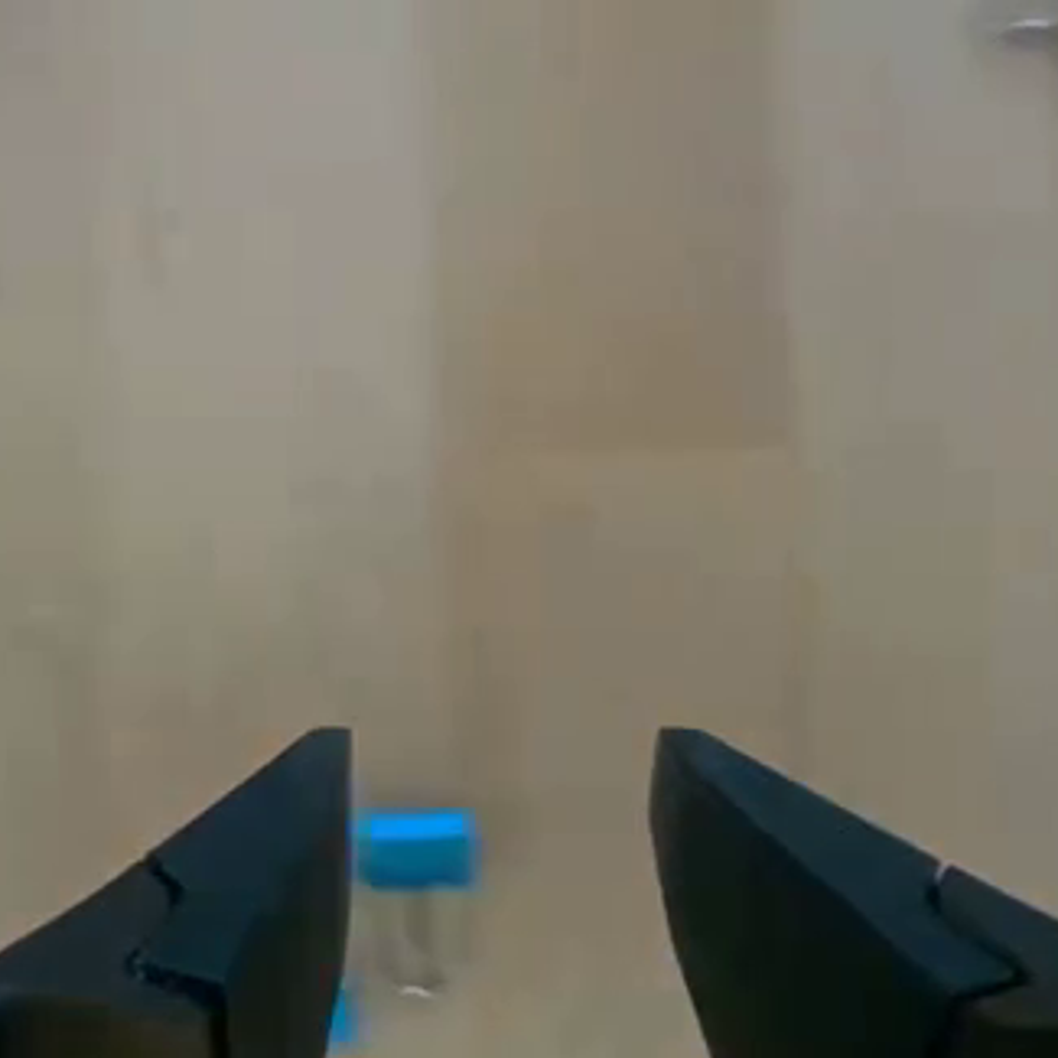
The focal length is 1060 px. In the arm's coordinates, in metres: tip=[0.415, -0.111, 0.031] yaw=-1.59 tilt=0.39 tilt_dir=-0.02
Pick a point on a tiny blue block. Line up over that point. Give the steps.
Tiny blue block: at (415, 851)
Where the gripper would land: (454, 743)
Offset right in the picture ≈ -0.006 m
Offset up in the picture ≈ -0.014 m
Picture right, in the arm's axes = (cos(yaw), sin(yaw)) = (cos(-1.59), sin(-1.59)) = (-0.019, -1.000)
Picture up, in the arm's axes = (-sin(yaw), cos(yaw)) = (1.000, -0.019)
Move = offset right * picture right + offset up * picture up = -0.006 * (-0.019, -1.000) + (-0.014) * (1.000, -0.019) = (-0.014, 0.006) m
New position = tip + move = (0.415, -0.111) + (-0.014, 0.006) = (0.401, -0.105) m
Length of the move = sqrt((-0.014)^2 + 0.006^2) = 0.015 m
Lined up before the move (within 0.02 m)? 0.015 < 0.02, so yes
